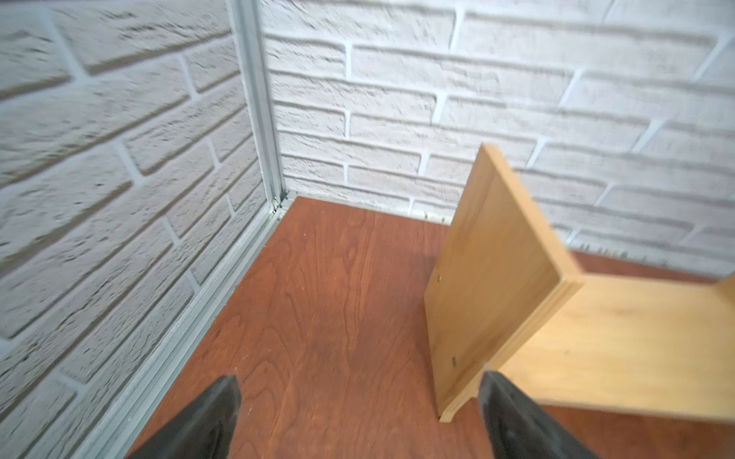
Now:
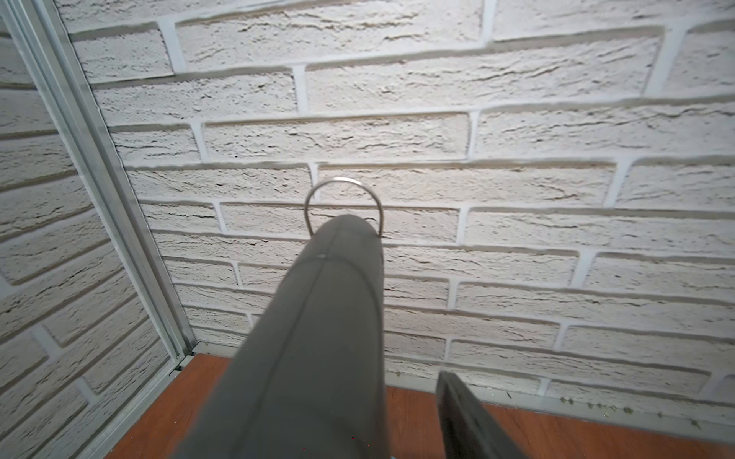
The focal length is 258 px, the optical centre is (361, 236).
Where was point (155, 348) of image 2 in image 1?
[260, 188]
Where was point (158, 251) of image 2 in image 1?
[272, 95]
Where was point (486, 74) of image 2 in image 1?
out of view
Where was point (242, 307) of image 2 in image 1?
[342, 158]
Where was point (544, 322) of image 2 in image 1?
[598, 180]
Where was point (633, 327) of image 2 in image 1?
[663, 186]
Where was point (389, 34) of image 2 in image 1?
out of view
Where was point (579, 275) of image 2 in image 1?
[644, 140]
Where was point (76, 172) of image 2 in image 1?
out of view
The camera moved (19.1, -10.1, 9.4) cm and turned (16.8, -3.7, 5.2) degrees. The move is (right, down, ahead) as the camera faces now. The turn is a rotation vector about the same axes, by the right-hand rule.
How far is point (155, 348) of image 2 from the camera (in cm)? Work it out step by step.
Same point in image 1: (260, 188)
Lens distortion: small, but non-square pixels can throw off triangulation
Depth by eye ≈ 46.2 cm
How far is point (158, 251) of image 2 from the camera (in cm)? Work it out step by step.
Same point in image 1: (272, 95)
Lens distortion: small, but non-square pixels can throw off triangulation
Depth by eye ≈ 42.4 cm
